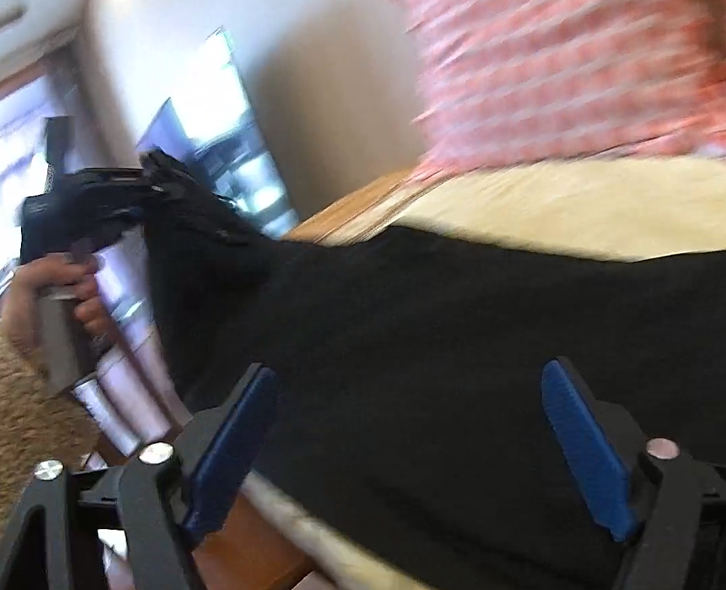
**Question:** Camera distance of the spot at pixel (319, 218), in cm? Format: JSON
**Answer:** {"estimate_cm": 71.4}

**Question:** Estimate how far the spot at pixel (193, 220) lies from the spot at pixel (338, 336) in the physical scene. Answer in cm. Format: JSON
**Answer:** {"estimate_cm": 19.2}

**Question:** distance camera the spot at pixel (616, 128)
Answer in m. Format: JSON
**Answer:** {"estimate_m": 0.380}

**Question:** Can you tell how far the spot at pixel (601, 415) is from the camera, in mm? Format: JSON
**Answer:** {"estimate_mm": 79}

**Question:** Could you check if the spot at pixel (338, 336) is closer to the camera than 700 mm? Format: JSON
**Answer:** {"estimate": true}

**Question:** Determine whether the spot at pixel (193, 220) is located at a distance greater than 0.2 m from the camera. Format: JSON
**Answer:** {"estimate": true}

